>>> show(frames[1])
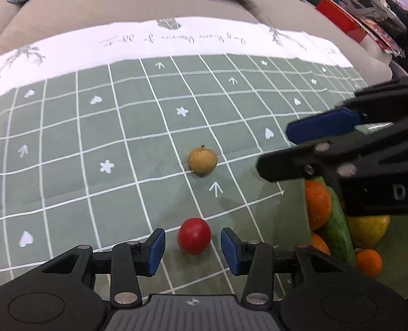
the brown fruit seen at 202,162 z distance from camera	8 inches
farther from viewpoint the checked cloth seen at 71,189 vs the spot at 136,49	the spot at 136,49
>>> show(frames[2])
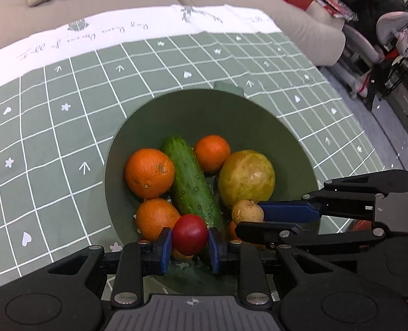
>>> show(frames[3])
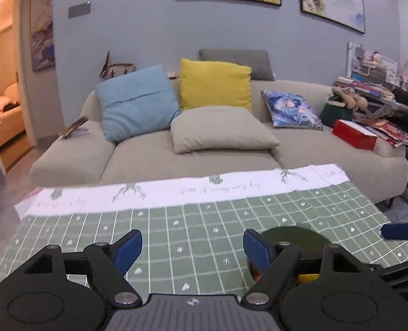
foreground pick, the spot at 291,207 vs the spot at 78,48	the spot at 291,207
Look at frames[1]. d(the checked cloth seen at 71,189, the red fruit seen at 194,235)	5 inches
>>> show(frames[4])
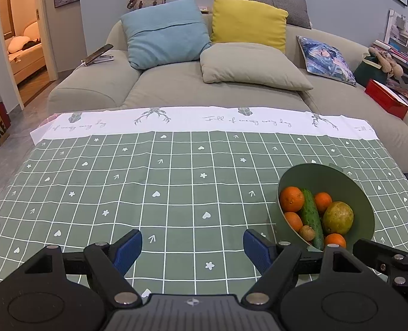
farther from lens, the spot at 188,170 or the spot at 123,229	the spot at 188,170
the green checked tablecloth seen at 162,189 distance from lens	17 inches
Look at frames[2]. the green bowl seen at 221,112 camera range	9 inches
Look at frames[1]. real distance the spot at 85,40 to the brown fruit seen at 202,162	12 inches
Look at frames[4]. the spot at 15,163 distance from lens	43 inches
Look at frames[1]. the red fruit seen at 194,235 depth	6 inches
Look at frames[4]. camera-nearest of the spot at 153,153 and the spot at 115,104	the spot at 153,153
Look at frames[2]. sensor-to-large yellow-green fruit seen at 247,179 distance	8 inches
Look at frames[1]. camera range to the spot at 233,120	10 inches
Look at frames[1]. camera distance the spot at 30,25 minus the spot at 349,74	-6 inches
